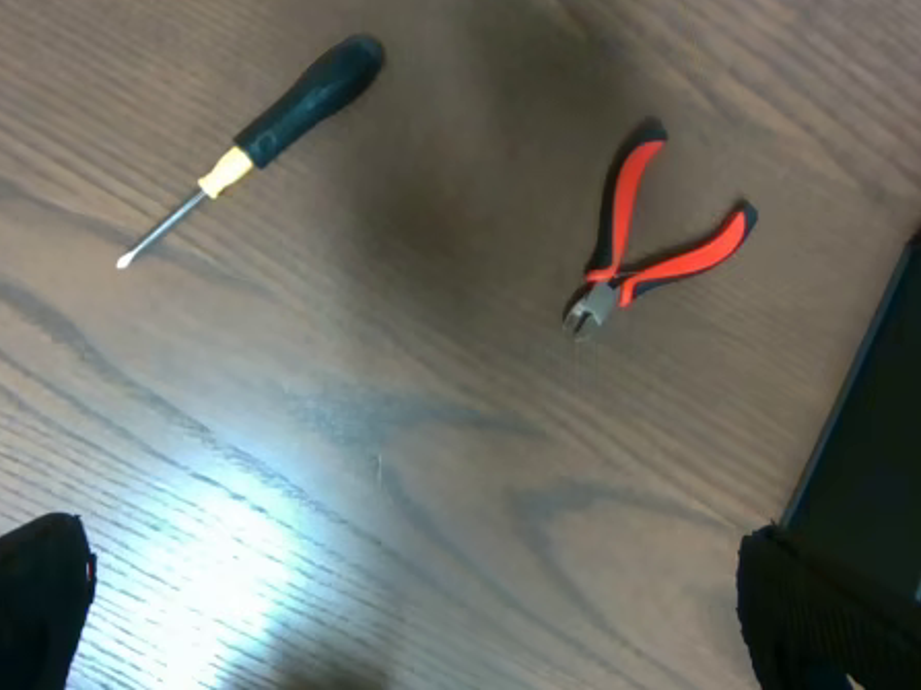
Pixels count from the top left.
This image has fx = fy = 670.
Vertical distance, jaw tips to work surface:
21.4cm
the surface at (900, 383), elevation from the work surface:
3.3cm
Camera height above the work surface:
31.0cm
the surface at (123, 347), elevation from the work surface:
0.0cm
